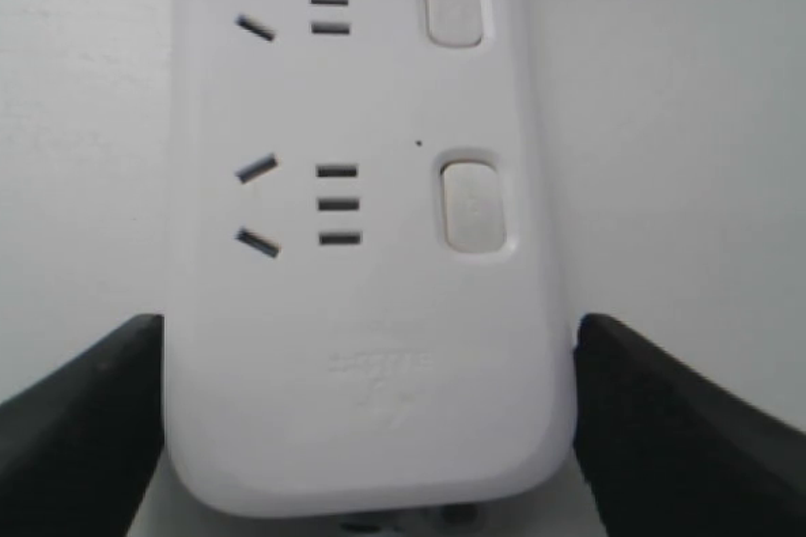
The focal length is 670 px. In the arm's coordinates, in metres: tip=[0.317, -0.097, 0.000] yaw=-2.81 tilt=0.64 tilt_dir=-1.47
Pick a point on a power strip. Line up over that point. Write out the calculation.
Power strip: at (369, 343)
Where the gripper would land: (377, 390)
Offset right in the picture ≈ -0.002 m
Offset up in the picture ≈ 0.008 m
Picture right, in the arm's axes = (cos(yaw), sin(yaw)) = (cos(-2.81), sin(-2.81)) = (-0.946, -0.326)
Picture up, in the arm's axes = (-sin(yaw), cos(yaw)) = (0.326, -0.946)
Move = offset right × picture right + offset up × picture up = -0.002 × (-0.946, -0.326) + 0.008 × (0.326, -0.946) = (0.005, -0.007) m
Goal = tip + move = (0.317, -0.097) + (0.005, -0.007) = (0.322, -0.104) m
Length of the move = √(0.005² + (-0.007)²) = 0.009 m
Lined up already (within 0.02 m)? 0.009 < 0.02, so yes
